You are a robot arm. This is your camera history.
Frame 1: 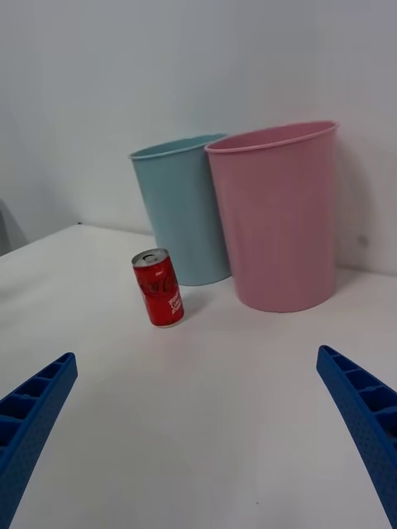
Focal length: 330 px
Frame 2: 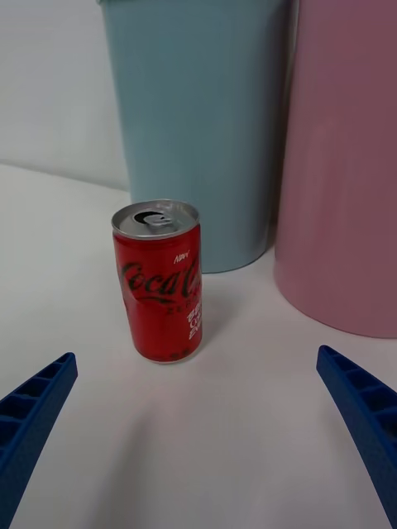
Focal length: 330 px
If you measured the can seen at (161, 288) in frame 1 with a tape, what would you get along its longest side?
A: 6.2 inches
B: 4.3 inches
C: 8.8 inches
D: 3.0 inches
B
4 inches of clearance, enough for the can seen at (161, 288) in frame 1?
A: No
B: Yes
B
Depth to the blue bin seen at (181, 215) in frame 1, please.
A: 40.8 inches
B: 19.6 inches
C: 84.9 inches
B
